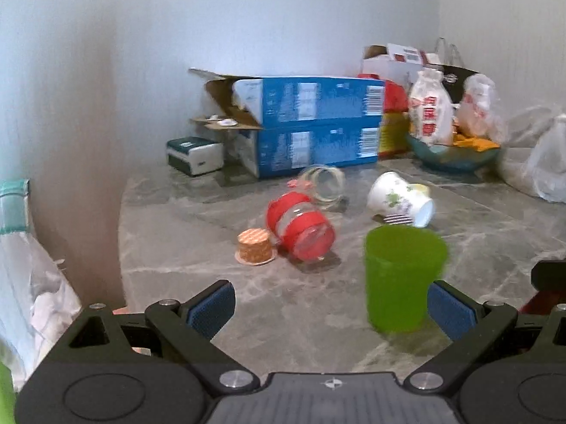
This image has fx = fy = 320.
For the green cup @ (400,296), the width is 2.4 inches.
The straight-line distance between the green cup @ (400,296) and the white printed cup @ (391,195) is 9.0 inches.
